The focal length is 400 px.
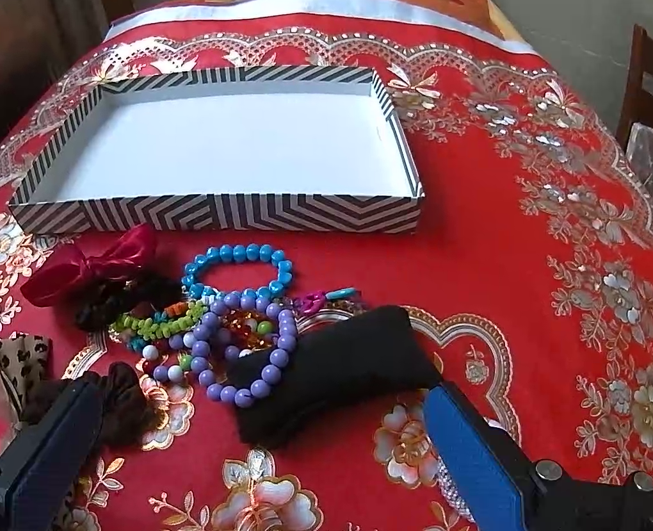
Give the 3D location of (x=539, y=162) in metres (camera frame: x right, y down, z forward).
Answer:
(0.237, -0.111, 0.378)

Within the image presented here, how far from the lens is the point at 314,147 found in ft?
1.163

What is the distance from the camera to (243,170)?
0.329 metres

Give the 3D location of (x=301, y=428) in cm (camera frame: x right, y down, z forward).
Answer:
(-1.1, 8.7, 19.9)

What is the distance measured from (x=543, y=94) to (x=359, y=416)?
0.511 m

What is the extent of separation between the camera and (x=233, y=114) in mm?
390

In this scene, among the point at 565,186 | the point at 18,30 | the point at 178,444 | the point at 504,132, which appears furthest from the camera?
the point at 18,30

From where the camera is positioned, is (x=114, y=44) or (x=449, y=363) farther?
(x=114, y=44)

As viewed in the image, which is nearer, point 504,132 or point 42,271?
point 42,271

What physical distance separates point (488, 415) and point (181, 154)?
33.2 centimetres

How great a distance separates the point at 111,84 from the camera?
386mm

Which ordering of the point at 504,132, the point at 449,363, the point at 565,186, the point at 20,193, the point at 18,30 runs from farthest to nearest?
the point at 18,30, the point at 504,132, the point at 565,186, the point at 20,193, the point at 449,363

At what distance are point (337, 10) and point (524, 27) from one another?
0.566m

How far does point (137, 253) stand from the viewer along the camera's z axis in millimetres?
232

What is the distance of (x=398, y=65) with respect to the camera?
18.80 inches

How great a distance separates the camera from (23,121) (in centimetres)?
41.2

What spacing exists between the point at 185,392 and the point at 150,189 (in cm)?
18.7

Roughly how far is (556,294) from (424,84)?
0.323 metres

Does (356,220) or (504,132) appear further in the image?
(504,132)

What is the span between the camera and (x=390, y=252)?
0.282 metres

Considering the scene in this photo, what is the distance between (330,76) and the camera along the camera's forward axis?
409 mm

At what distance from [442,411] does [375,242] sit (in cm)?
19.0

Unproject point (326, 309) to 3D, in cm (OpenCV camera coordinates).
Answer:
(0.0, 2.8, 24.8)
